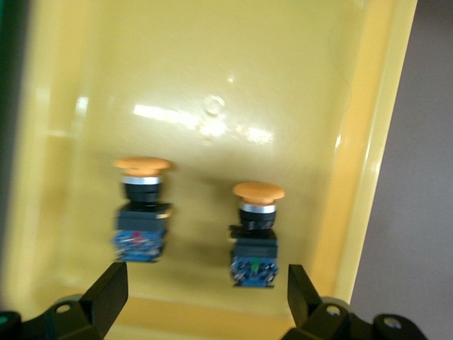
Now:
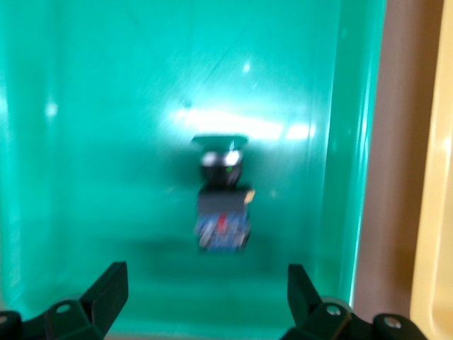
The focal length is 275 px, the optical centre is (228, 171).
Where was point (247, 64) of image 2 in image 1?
out of view
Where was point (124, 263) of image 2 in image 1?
on the gripper
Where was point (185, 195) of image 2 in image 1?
out of view
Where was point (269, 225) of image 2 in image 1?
out of view
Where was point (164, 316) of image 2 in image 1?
out of view
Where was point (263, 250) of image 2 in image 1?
out of view
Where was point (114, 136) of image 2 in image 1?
out of view
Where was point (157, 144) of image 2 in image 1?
out of view
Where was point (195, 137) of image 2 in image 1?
out of view
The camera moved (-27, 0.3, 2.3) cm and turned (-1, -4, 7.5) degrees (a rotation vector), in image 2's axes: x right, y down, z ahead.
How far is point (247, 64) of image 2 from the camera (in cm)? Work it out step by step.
In image 1: out of view, so can't triangulate
Depth by eye ≈ 20.0 cm
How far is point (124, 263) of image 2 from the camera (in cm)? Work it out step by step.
In image 1: it moves with the camera, so can't triangulate
Depth by eye ≈ 14.7 cm
